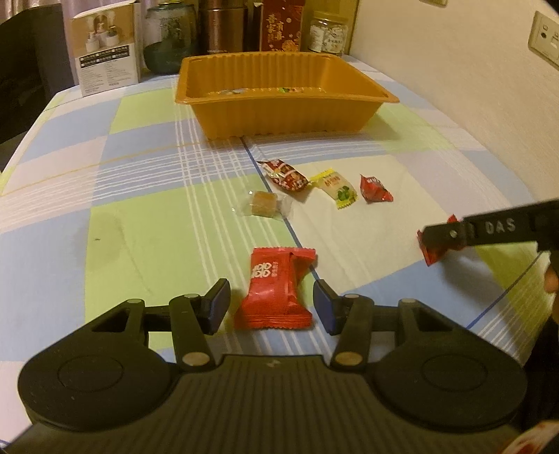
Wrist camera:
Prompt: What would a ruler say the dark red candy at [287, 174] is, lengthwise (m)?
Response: 0.049 metres

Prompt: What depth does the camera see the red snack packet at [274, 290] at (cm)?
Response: 15.4 centimetres

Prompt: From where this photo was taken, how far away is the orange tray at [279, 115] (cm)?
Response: 28.2 centimetres

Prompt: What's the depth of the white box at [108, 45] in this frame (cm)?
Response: 34.1 centimetres

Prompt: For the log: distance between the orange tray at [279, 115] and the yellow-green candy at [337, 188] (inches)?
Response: 4.5 inches

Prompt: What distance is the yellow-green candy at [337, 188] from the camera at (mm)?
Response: 233 millimetres

